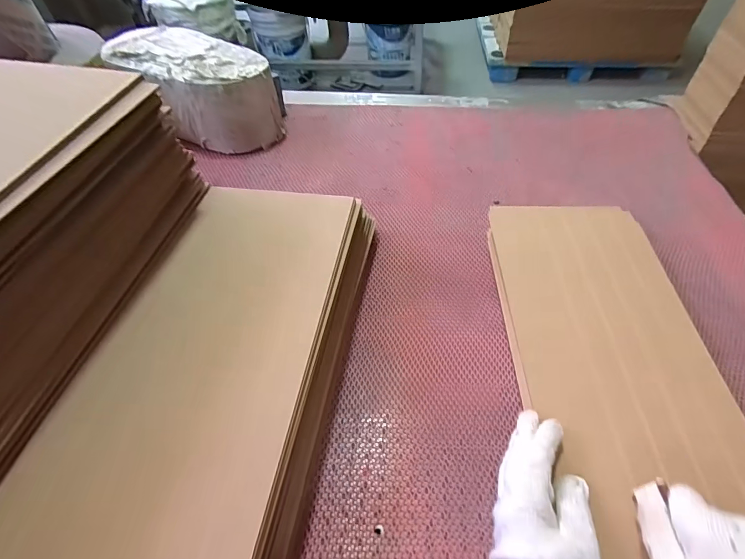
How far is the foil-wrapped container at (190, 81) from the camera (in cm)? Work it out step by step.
Opposite edges: (100, 57), (283, 117)
Real size ≈ 33.8 cm
Apparent size = sqrt((283 - 100)^2 + (117 - 57)^2) = 193 px
Focal length ≈ 400 px
Distance from the camera = focal length * real size / apparent size = 400 * 33.8 / 193 = 70.1 cm
